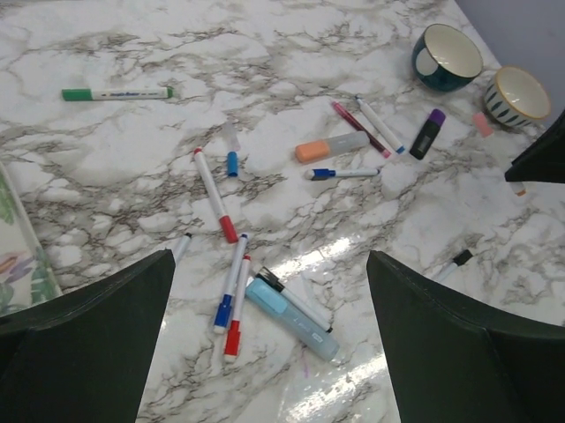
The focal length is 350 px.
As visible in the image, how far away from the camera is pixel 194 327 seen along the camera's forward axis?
35.0 centimetres

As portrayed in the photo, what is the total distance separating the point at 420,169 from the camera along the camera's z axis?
0.523 meters

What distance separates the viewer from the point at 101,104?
0.412 metres

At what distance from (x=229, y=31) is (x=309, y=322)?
433 millimetres

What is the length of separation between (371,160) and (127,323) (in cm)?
44.5

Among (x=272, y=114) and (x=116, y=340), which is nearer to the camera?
(x=116, y=340)

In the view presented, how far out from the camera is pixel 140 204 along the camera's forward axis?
0.381 metres

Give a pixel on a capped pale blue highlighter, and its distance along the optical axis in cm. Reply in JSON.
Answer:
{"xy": [291, 317], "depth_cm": 36.8}

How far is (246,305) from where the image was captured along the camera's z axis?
1.224 feet

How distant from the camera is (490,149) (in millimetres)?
588

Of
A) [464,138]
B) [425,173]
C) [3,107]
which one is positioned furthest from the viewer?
[464,138]

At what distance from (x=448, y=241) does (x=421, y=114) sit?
22.1cm

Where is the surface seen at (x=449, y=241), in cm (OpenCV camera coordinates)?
(23.3, 3.7, 48.7)

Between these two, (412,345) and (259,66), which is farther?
(259,66)

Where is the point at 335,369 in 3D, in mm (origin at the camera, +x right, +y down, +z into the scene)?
(56, 168, 375)

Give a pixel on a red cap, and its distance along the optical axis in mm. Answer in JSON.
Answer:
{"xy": [229, 229], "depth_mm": 390}

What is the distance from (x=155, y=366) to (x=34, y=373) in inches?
11.50

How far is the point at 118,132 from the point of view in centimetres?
40.5

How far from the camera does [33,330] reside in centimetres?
6.8
